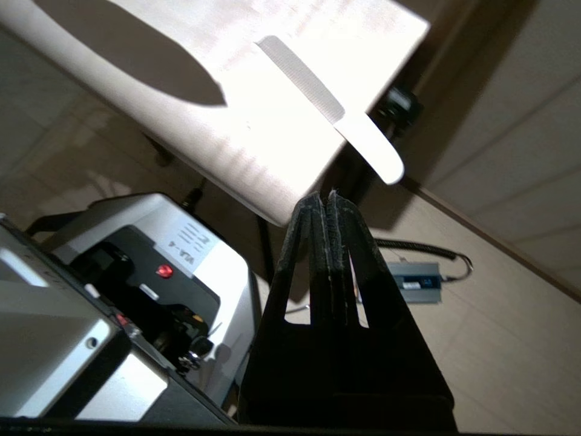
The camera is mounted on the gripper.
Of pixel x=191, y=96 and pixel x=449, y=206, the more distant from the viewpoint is pixel x=449, y=206.
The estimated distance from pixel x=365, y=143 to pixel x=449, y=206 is 93.9 cm.
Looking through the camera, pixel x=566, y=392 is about 115.8 cm away.
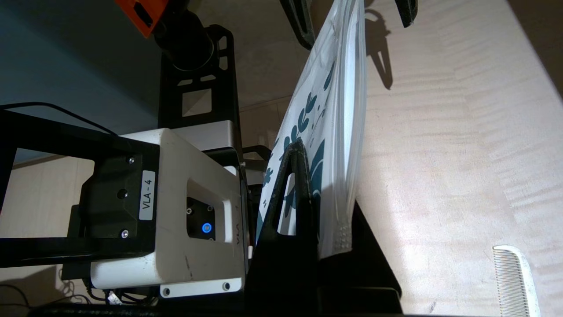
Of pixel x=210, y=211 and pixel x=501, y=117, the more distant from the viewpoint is pixel x=210, y=211.
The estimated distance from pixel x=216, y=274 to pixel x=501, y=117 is 35.2 cm.
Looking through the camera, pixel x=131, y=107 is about 110.4 cm away.
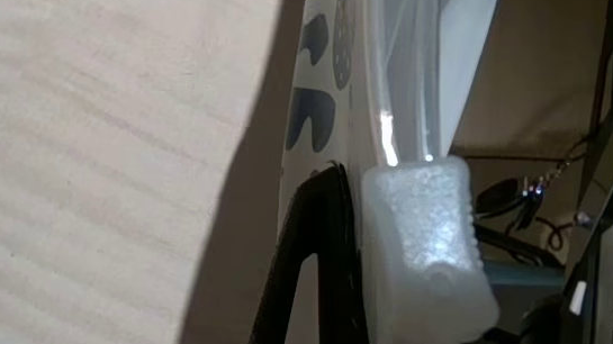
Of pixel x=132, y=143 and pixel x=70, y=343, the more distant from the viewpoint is pixel x=132, y=143.
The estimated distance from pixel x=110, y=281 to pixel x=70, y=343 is 2.1 cm.
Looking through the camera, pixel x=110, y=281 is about 21.1 cm away.
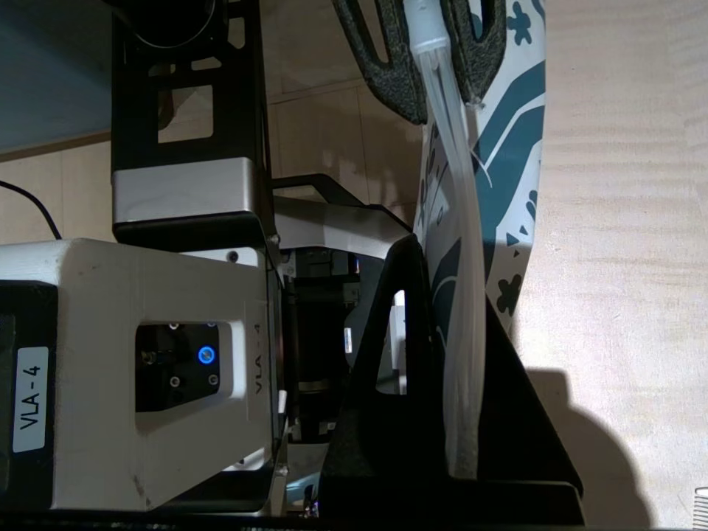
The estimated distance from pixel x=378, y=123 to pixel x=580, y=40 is 85.6 cm.
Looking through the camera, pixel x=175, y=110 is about 48.5 cm away.
